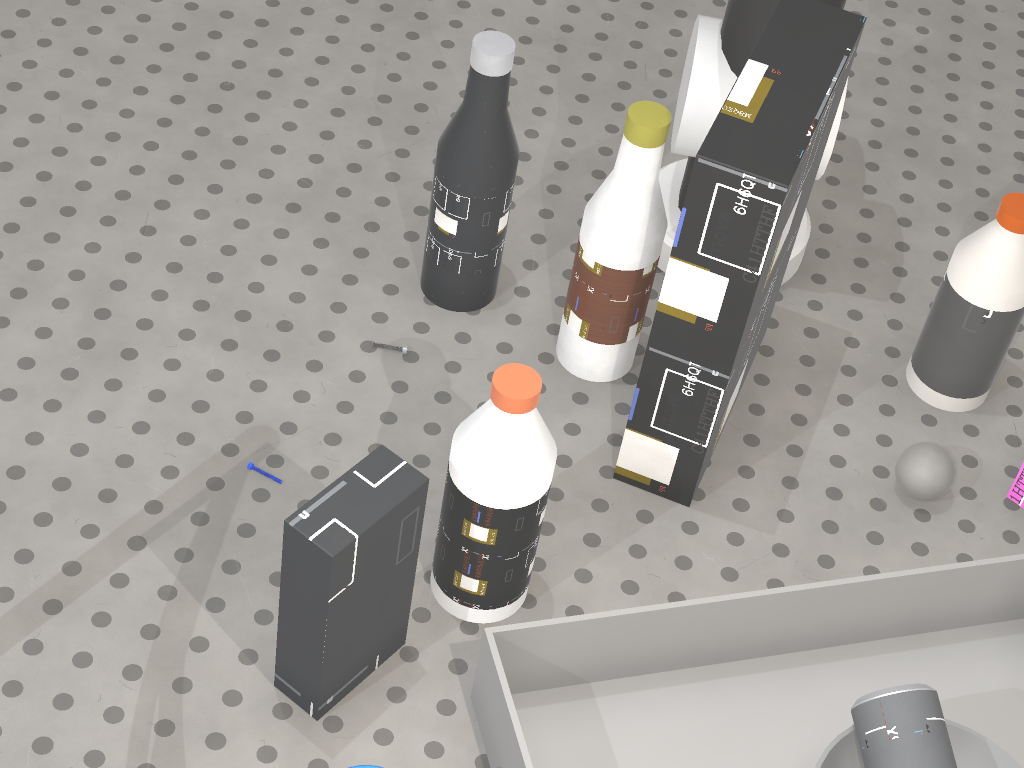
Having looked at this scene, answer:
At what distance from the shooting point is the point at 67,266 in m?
1.40

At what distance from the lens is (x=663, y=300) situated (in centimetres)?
118.8

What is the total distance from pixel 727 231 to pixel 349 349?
357mm

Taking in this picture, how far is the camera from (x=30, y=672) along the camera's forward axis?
3.755 ft

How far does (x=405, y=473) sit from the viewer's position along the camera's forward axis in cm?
107.6

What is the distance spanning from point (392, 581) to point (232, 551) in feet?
0.52

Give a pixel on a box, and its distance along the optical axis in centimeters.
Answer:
[735, 243], 113.5 centimeters

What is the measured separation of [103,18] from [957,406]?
2.637 feet

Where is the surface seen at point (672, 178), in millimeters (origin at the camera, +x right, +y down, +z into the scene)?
(132, -168, 1505)

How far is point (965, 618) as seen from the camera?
1253 millimetres

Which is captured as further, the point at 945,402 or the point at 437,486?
the point at 945,402

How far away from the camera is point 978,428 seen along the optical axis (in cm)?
140.1

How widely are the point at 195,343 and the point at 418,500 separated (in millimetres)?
343

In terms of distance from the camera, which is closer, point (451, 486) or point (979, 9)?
point (451, 486)

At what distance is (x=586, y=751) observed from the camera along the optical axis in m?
1.15

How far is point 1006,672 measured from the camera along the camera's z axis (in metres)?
1.24

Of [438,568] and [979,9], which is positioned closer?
[438,568]

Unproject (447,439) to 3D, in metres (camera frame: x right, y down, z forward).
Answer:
(-0.046, 0.040, 1.323)
